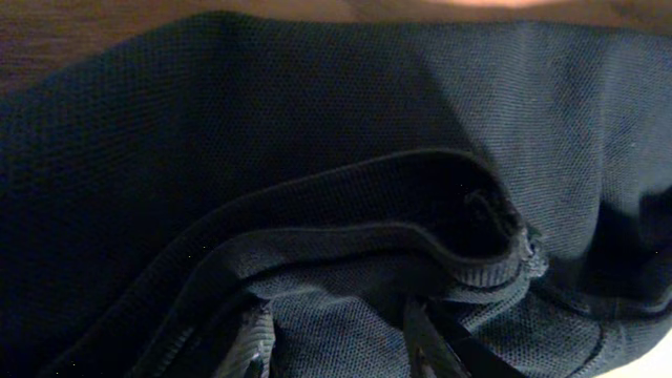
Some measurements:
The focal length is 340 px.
Operator: Compute the depth of the point at 382,127 in camera coordinates.
Robot: 3.2 inches
Operator: Depth to the point at 319,28, please.
Robot: 2.9 inches
Operator: Distance of the point at 196,36 relative to the point at 382,127?
Robot: 1.7 inches
Operator: Find which of the point at 443,357 and the point at 328,313 lies farther from the camera.
Robot: the point at 328,313
Operator: How far does the point at 196,36 lie from the point of view of this shot?
Robot: 2.6 inches
